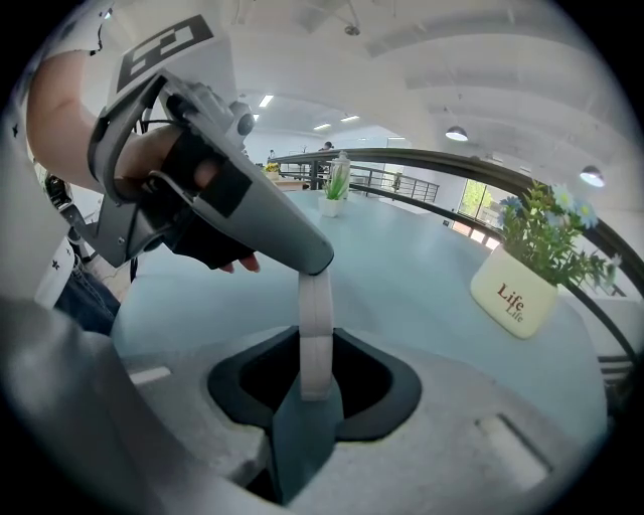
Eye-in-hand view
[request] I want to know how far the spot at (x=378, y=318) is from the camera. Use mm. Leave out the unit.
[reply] 138
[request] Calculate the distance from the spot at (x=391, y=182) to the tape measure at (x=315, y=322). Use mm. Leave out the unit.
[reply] 5554
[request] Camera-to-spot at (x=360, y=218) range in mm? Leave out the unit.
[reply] 404
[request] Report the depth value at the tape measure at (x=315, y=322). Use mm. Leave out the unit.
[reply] 97
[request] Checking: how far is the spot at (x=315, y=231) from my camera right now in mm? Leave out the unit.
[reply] 71
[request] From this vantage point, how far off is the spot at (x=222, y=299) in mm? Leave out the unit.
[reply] 143
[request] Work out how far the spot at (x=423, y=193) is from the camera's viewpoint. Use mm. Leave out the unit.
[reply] 4807
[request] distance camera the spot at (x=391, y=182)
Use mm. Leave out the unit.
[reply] 4483
